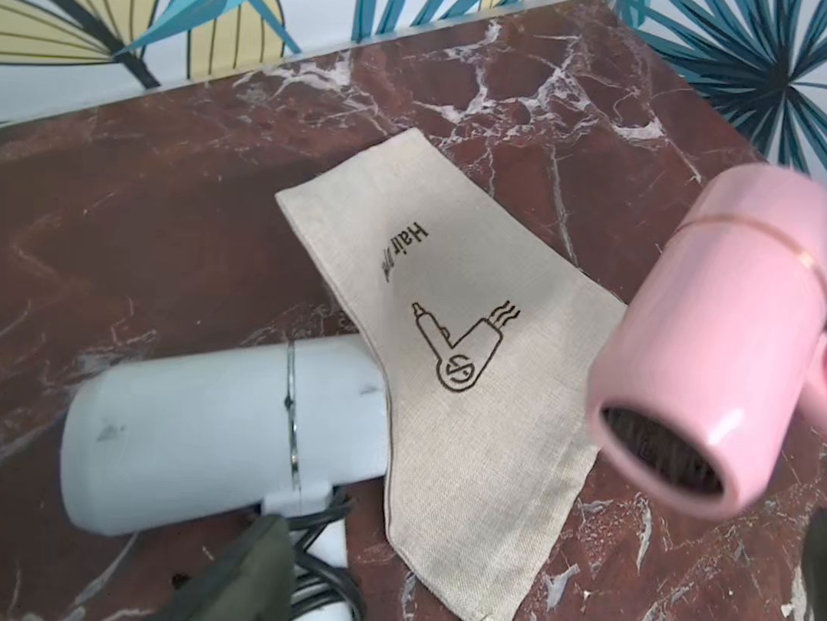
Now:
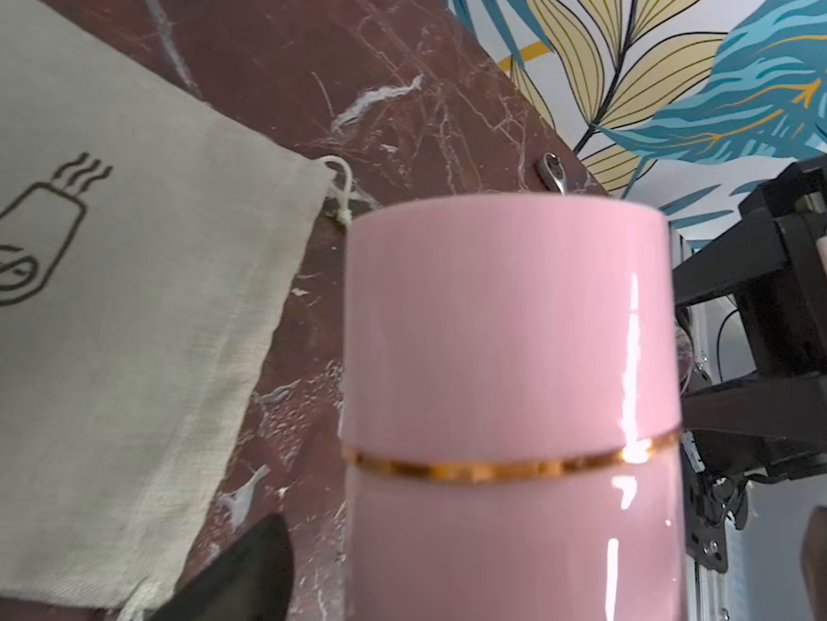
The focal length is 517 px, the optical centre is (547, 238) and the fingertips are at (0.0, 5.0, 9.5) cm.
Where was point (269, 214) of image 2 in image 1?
[604, 353]
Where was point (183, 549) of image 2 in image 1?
[514, 604]
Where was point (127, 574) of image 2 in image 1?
[481, 604]
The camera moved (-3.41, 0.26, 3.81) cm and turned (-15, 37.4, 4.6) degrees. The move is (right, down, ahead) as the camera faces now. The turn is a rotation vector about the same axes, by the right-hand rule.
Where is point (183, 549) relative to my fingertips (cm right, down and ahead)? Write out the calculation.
Same point in image 1: (514, 604)
Lens distortion: small, but non-square pixels can throw off triangulation
Estimated depth ≈ 19.3 cm
Right of the camera ≈ -13.6 cm
Down from the camera ≈ 10.9 cm
From the fingertips = (right, down, depth) - fingertips = (-13.6, 10.9, 19.3) - (0.0, 5.0, 9.5) = (-13.6, 5.9, 9.8) cm
Would closing now pinch that exact spot? no
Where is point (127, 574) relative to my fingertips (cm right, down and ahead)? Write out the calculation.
Same point in image 1: (481, 604)
Lens distortion: small, but non-square pixels can throw off triangulation
Estimated depth ≈ 18.1 cm
Right of the camera ≈ -14.8 cm
Down from the camera ≈ 11.1 cm
From the fingertips = (right, down, depth) - fingertips = (-14.8, 11.1, 18.1) - (0.0, 5.0, 9.5) = (-14.8, 6.1, 8.6) cm
Would closing now pinch that exact spot? no
